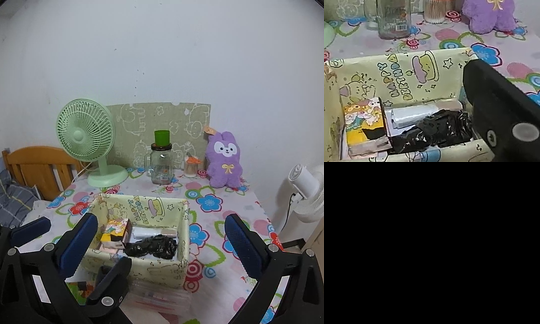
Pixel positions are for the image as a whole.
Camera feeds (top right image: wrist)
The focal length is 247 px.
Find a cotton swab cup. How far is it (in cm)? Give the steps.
Position in the image: (434, 6)
Edges: (423, 3), (450, 10)
Apparent size = sqrt((450 - 423)^2 + (10 - 3)^2) = 28 px
Physical size: about 7.1 cm
Distance = focal length * physical size / apparent size = 247 * 7.1 / 28 = 62.6 cm
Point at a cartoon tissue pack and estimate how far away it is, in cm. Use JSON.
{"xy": [365, 121], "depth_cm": 28.5}
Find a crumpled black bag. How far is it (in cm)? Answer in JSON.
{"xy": [428, 130], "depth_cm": 26.7}
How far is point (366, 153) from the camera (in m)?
0.27
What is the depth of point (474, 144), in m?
0.19
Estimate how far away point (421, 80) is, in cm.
32.5
